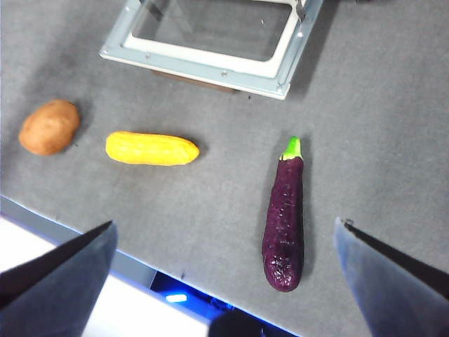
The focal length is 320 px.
Operator: find the forward offset of the eggplant at pixel 283,243 from the fingertips along the gripper's axis
Robot: 0.168 m
Operator: Tool frame: the eggplant at pixel 283,243's up/down offset from the tool axis?
Robot: down by 0.125 m
Operator: State whether the eggplant at pixel 283,243 appears left or right of the gripper.
Robot: right
